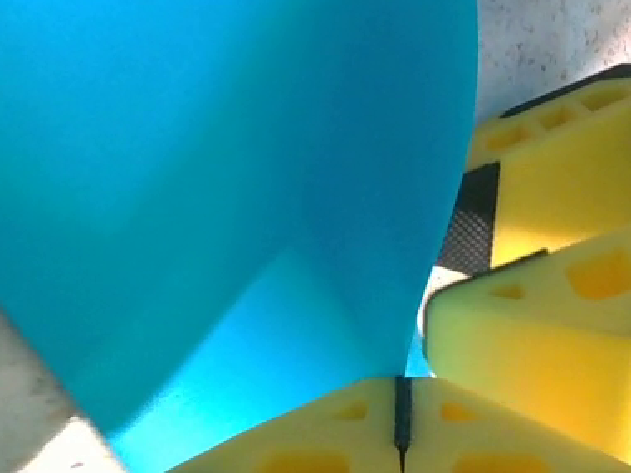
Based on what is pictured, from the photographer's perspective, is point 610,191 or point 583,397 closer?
point 583,397

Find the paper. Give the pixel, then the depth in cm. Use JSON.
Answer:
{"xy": [196, 112], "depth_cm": 10.1}

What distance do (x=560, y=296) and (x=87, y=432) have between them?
7.2 centimetres

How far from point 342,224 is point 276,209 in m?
0.013

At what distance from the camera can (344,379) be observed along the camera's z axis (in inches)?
5.06

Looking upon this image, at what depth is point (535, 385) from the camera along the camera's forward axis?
0.092 meters

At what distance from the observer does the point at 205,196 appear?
0.105m

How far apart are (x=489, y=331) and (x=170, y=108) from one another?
0.058 metres

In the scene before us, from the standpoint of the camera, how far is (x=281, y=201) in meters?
0.114

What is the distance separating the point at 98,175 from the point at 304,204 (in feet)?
0.120

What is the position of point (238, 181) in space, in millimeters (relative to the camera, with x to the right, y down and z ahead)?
(-12, -9, 109)

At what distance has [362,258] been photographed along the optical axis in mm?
122

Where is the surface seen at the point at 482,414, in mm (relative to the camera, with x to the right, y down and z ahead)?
(20, 21, 77)

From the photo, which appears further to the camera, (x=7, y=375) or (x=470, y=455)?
(x=7, y=375)

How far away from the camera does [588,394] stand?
3.36 inches

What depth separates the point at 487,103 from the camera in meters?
0.160

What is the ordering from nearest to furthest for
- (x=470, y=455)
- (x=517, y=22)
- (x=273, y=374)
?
(x=470, y=455) → (x=273, y=374) → (x=517, y=22)

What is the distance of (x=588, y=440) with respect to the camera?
0.088 m
